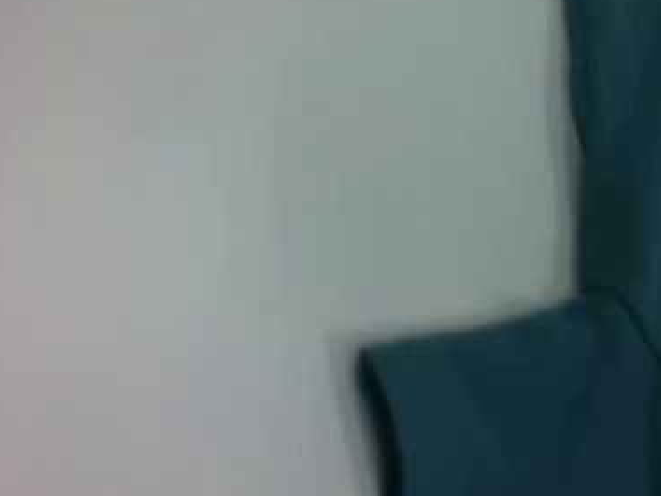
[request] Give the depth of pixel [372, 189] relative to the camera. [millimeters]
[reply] 249 millimeters
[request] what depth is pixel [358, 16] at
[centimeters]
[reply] 27.2 centimeters
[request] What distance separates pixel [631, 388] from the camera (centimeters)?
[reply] 26.0 centimeters
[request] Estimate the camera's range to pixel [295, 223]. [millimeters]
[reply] 232 millimeters
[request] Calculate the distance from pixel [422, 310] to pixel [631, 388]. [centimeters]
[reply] 5.9 centimeters
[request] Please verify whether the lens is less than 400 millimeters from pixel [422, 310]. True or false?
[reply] true
